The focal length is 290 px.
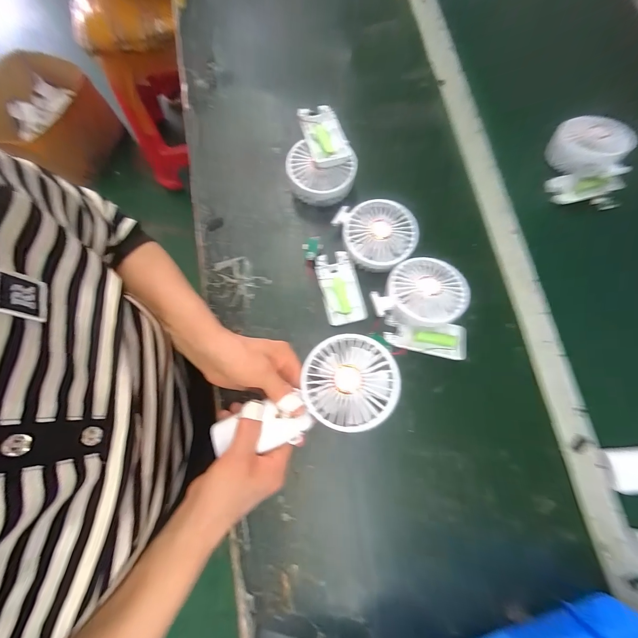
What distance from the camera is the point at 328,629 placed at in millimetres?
299

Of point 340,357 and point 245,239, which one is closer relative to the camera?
point 340,357

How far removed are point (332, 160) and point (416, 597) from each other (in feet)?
1.65

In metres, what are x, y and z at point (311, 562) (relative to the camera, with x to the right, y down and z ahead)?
(-0.009, 0.265, 0.311)

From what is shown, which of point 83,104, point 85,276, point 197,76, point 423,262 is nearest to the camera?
point 85,276

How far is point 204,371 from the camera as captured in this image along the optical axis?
280mm

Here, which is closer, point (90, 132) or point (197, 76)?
point (197, 76)

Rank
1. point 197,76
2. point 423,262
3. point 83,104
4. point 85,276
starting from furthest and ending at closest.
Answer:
point 83,104, point 197,76, point 423,262, point 85,276

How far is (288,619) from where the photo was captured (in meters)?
0.30

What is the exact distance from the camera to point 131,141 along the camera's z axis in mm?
1229

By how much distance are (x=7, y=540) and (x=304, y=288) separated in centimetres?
31.2

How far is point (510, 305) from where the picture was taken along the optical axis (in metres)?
0.37

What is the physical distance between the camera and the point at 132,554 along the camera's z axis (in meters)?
0.22

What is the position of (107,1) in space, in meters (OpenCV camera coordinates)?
(-0.555, -0.835, 0.749)

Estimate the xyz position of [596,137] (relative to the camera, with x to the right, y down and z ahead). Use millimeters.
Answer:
(384, -251, 394)

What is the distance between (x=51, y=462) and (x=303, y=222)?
1.126 ft

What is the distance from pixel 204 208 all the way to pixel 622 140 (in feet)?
1.89

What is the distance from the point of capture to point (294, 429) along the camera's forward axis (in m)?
0.26

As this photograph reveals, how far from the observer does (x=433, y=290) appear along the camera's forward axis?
12.82 inches

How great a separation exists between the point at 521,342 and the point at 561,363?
56 mm

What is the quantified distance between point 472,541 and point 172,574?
0.990 feet

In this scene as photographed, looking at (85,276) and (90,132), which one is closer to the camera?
(85,276)

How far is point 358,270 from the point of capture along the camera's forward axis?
370mm
